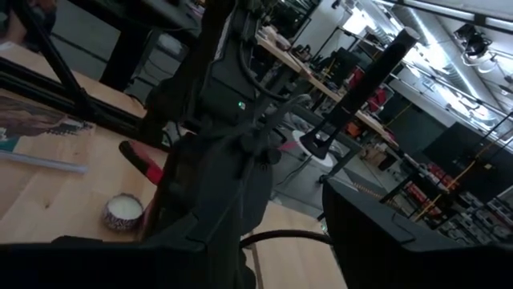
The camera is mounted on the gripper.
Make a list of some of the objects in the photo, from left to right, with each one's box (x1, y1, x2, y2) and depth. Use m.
1. wooden workbench: [0, 46, 346, 289], 0.394 m
2. wooden workbench: [256, 35, 398, 147], 2.573 m
3. black monitor: [423, 123, 513, 203], 2.295 m

